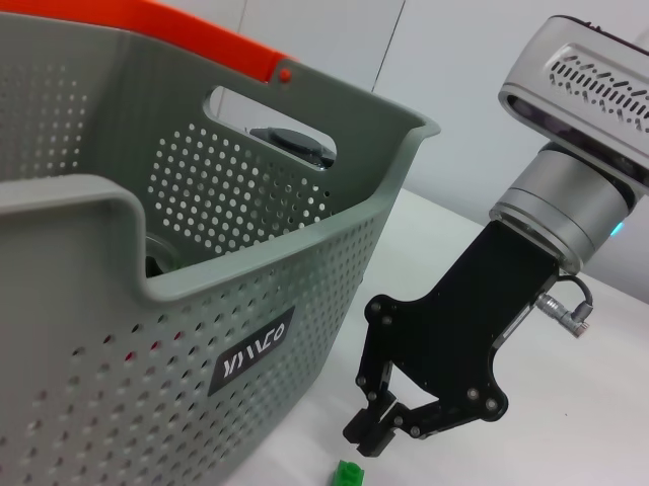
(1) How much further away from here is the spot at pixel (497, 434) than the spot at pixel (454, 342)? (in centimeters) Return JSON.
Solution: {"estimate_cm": 14.2}
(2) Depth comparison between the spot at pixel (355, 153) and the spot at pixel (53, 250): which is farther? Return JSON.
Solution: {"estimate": "spot at pixel (355, 153)"}
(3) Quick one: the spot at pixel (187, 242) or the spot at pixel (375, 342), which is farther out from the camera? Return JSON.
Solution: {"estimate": "spot at pixel (187, 242)"}
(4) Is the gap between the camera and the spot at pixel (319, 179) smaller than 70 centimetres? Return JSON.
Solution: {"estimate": true}
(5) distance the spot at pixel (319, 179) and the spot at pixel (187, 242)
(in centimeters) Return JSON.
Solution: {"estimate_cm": 12.5}
